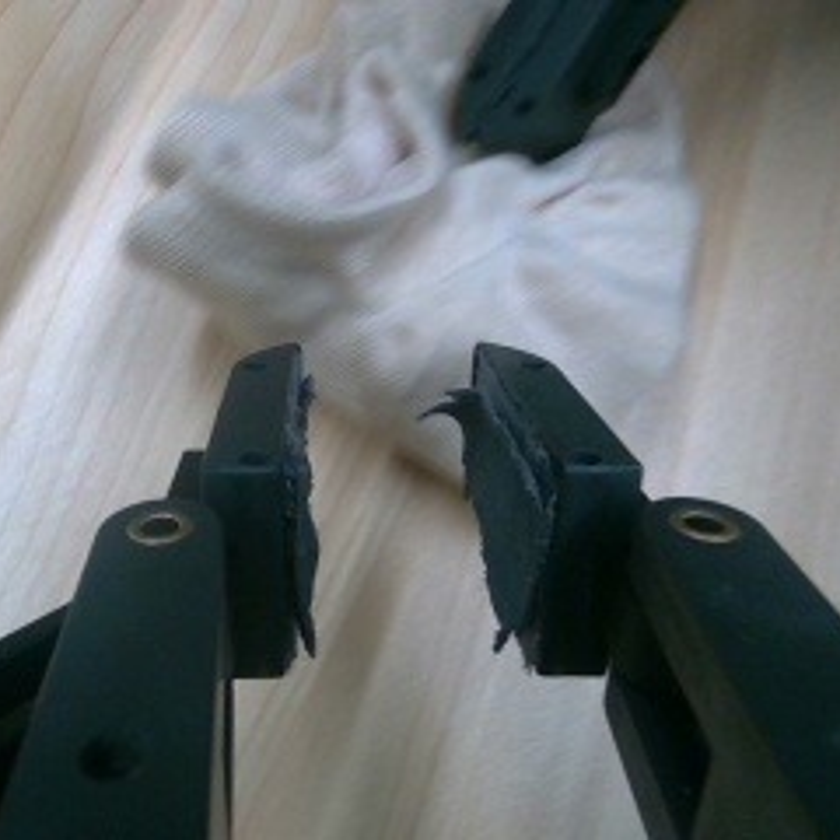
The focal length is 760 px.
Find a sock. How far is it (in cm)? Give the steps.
Location: (418, 225)
Opposite edges: (231, 96), (683, 341)
Apparent span = √((683 - 231)² + (341 - 96)²) = 514 px
True span ≈ 8.7 cm
Distance from the camera = focal length · true span / apparent span = 760 · 8.7 / 514 = 12.9 cm
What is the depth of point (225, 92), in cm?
17.1
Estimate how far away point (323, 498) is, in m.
0.139
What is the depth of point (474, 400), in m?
0.102
